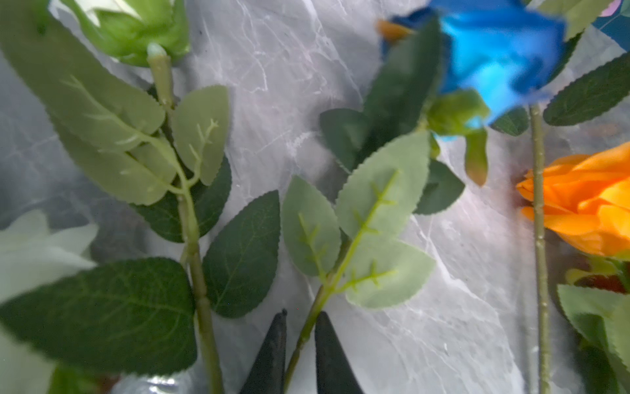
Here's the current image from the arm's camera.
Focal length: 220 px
What's the 3D distance the point at (51,215) to the blue rose @ (494,51), in centimeters? Number only.
17.6

Give me the depth of the blue rose @ (494,51). Give it in centimeters. Number only.
7.8

Q: distance between the point at (347,314) and the point at (128,24), in centimeters? Number only.
14.5

How far is the point at (347,314) from where the picture was taken, in centimeters? Number only.
10.8

Does the point at (63,38) fall at a range of less than 4 cm from the camera?
no

Work out how far the point at (192,20) is from the camera's viewpoint. Give it in centimeters. Number only.
11.5

Please determine how far apart the point at (190,199) and the point at (242,356) are. Give it in centimeters. Number only.
6.6

